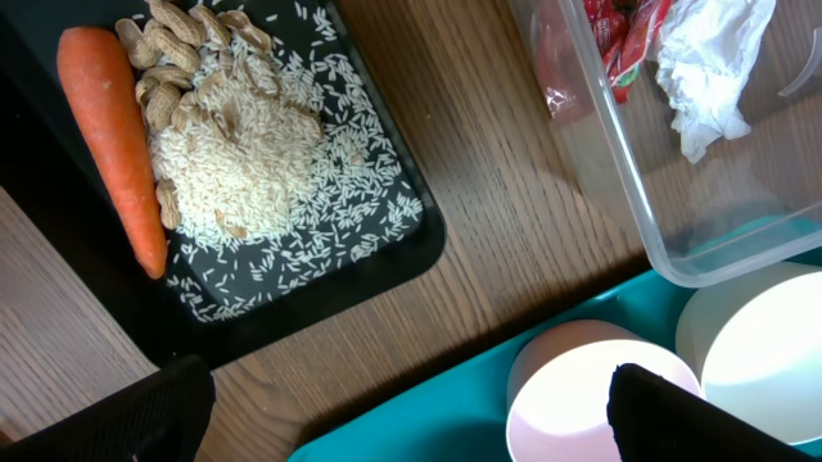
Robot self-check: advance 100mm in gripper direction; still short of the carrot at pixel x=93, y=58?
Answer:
yes
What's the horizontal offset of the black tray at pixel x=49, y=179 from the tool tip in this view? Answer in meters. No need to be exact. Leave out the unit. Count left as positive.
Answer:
+0.20
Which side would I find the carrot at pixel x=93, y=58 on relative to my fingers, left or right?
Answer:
left
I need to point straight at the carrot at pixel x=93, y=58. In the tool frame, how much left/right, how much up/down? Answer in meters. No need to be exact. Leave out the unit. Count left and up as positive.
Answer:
[+0.15, +0.06]
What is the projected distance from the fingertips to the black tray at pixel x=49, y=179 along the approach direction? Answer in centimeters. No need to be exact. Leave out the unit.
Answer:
14
